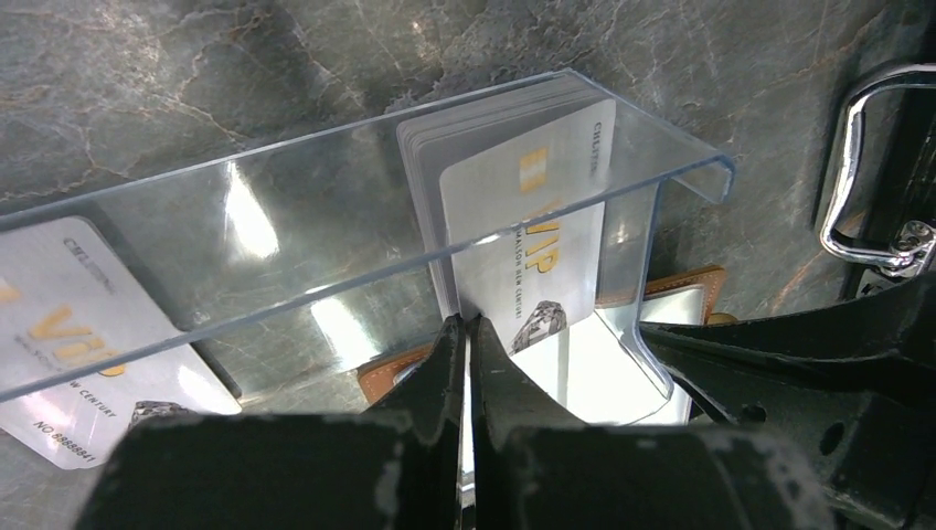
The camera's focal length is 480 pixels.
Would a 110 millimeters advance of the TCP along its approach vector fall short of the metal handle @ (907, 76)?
No.

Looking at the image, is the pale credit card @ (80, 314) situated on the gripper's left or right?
Left.

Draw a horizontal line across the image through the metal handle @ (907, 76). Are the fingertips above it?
No.

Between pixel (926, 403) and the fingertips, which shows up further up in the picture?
The fingertips.

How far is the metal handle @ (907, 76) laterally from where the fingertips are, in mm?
Right: 154 millimeters.

